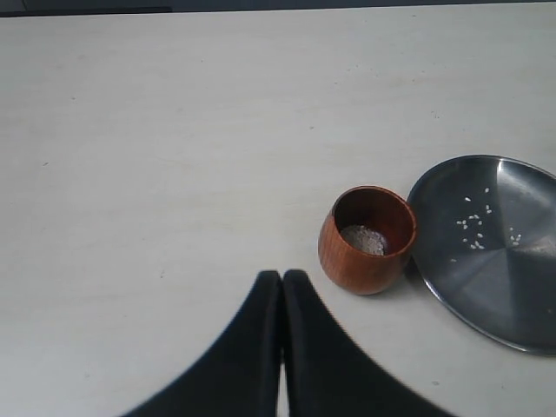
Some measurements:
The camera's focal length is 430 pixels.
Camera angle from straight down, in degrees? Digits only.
32
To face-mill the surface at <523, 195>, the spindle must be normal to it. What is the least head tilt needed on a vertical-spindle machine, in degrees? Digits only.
18
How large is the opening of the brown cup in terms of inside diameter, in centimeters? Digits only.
6.4
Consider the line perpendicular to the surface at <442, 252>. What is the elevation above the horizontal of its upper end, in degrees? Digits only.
79
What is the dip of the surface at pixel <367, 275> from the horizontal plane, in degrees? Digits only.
85
